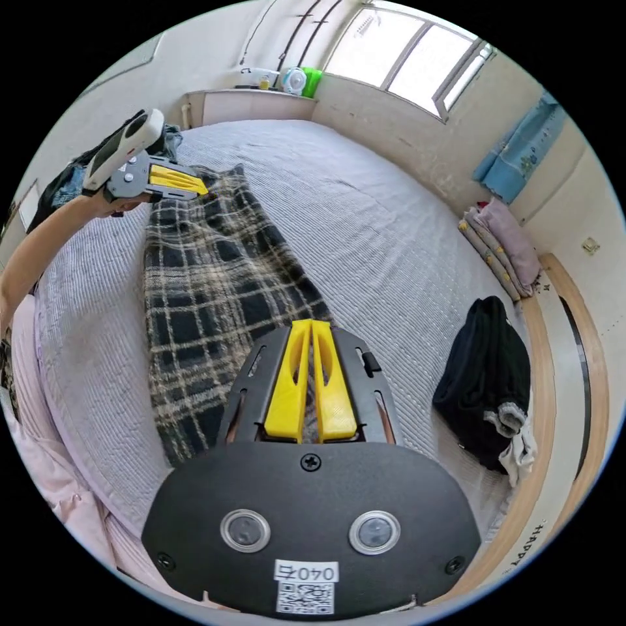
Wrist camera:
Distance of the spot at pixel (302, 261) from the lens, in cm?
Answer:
The depth is 30.6 centimetres.
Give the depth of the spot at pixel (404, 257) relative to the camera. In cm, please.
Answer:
42.2 centimetres.
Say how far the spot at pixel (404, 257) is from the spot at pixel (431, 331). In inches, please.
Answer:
Somewhere around 8.0 inches.
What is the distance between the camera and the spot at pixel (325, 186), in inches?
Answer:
18.3 inches.
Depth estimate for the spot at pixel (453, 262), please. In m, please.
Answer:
0.540 metres, roughly.
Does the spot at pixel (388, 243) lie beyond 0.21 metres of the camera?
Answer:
yes
